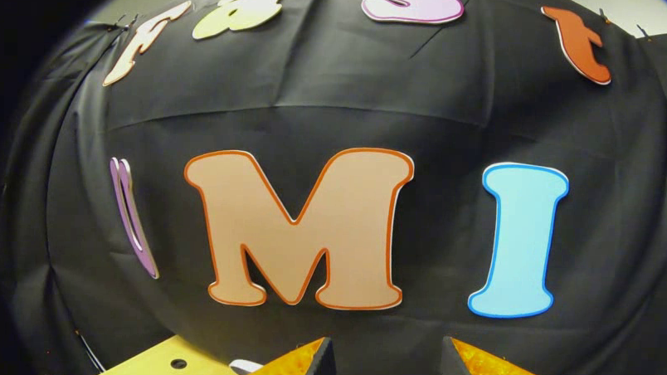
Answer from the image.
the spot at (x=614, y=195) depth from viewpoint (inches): 10.6
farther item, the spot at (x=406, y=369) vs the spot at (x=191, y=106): spot at (x=191, y=106)
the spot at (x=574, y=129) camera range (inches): 12.1
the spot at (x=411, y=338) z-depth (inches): 14.5
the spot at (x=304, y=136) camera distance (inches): 15.3
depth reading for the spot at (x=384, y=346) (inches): 15.0
